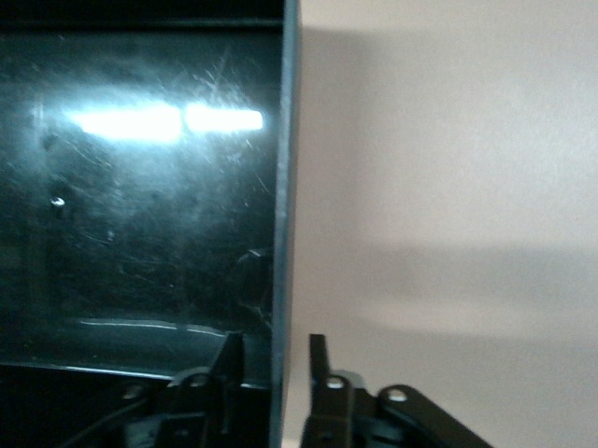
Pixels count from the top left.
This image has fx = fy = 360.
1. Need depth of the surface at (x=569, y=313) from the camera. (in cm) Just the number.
20.0
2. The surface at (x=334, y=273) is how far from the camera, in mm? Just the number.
210
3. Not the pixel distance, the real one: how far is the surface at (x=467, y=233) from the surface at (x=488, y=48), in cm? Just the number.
10.1
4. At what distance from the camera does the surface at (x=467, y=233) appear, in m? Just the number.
0.202
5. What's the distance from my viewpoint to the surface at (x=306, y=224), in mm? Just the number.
209
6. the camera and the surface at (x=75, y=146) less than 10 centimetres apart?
no
